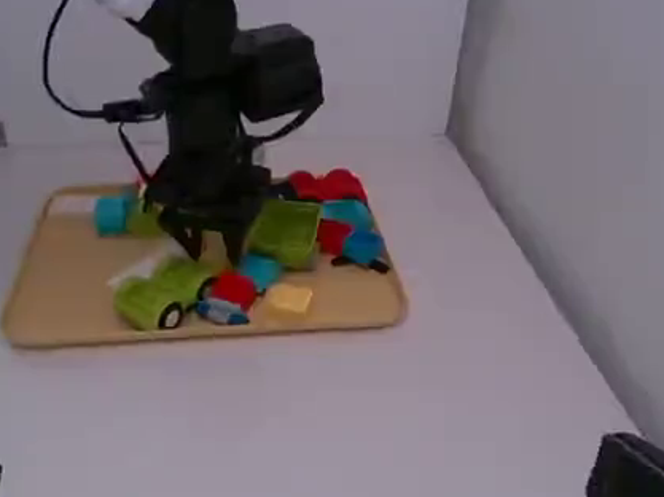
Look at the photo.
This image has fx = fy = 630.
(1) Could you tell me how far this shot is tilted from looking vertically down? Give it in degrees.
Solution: 53
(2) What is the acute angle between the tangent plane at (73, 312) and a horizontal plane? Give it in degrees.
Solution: 1
